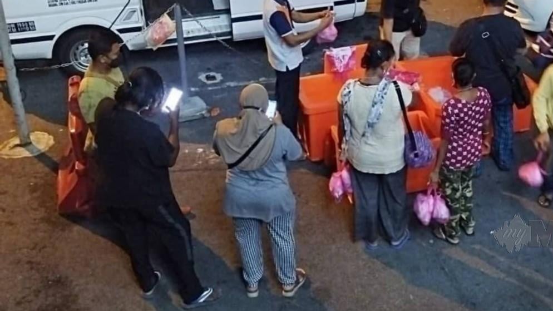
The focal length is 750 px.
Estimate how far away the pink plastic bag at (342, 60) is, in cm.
697.7
